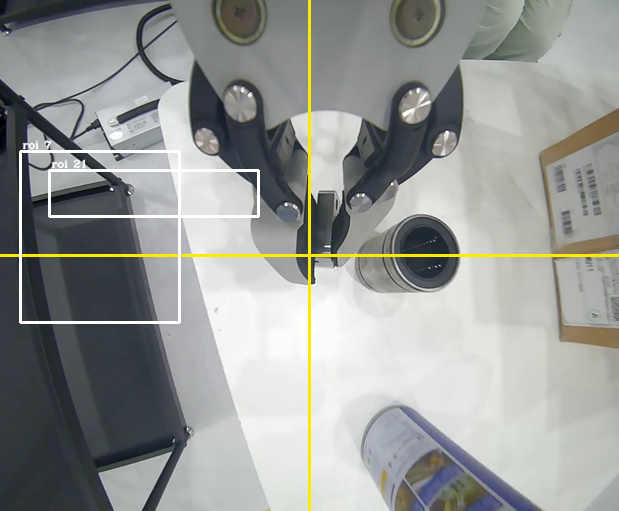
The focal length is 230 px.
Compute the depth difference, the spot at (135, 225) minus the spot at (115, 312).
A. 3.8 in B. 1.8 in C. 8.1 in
A.

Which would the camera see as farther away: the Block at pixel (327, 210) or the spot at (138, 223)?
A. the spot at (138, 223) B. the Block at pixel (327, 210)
A.

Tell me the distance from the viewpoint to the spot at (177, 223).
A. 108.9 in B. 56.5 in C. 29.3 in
C.

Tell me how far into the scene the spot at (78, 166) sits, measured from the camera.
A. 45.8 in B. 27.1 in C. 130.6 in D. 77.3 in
B.

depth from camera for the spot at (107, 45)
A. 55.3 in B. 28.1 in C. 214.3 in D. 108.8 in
B.

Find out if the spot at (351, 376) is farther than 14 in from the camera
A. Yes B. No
B.

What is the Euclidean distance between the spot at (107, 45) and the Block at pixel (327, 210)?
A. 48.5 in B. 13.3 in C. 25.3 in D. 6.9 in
A.

